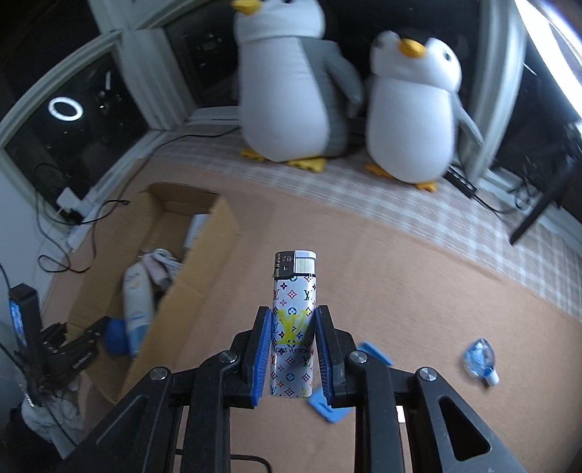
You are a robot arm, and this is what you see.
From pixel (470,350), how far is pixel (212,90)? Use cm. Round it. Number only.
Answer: 70
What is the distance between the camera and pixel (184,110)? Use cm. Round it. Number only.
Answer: 53
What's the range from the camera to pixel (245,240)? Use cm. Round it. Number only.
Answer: 28
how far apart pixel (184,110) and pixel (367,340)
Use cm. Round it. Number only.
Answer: 67
